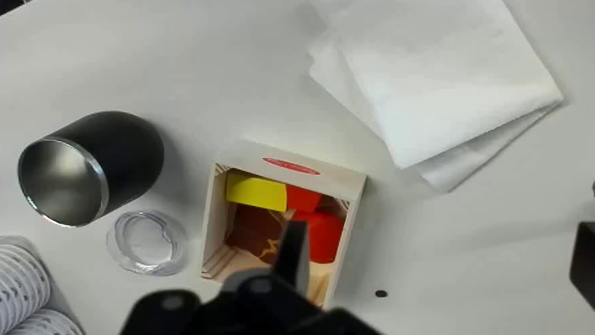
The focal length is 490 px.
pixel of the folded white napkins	[436, 60]
